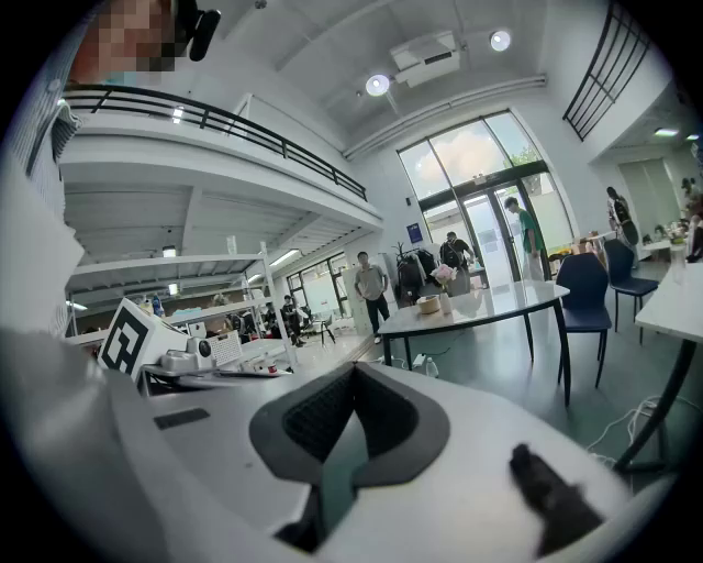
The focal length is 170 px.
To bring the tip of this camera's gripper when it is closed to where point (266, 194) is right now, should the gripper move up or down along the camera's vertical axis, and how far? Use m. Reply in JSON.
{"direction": "up", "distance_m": 1.158}

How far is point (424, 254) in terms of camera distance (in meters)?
3.53

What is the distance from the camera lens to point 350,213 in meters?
3.09

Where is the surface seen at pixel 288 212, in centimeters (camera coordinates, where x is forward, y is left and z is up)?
(279.1, 120.5, 124.3)

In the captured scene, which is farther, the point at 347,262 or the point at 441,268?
the point at 347,262

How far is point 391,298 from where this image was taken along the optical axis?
382.4 cm

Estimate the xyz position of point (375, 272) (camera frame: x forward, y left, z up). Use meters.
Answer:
(2.770, -0.349, 0.146)

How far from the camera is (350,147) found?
3.95m

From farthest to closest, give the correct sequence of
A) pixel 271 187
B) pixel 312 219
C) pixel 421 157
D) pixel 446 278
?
pixel 421 157 > pixel 312 219 > pixel 271 187 > pixel 446 278

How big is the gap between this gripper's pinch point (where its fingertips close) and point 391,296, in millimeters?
3829

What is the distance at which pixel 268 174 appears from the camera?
1.76 m

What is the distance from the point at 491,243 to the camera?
3.22m

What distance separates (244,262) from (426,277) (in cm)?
343.5

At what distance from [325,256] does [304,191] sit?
3.27m

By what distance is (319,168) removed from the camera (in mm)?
3251

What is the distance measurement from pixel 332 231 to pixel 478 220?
3.71 metres

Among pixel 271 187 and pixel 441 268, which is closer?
pixel 441 268

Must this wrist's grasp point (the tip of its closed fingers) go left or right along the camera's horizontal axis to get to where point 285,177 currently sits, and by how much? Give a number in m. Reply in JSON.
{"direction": "left", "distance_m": 0.946}

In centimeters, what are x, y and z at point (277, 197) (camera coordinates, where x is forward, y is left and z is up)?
(196.5, 102.7, 111.3)

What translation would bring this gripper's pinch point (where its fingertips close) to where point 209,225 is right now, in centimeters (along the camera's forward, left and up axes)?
(210.5, 245.1, 98.3)

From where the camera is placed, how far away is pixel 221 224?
233.0cm

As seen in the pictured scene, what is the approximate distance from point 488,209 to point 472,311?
3906mm

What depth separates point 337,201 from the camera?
2855mm

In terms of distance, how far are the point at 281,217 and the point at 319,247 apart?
8.195 ft

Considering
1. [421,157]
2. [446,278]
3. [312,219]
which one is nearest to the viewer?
[446,278]

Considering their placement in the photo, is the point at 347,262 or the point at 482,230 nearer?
the point at 482,230

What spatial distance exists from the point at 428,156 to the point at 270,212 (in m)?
4.25
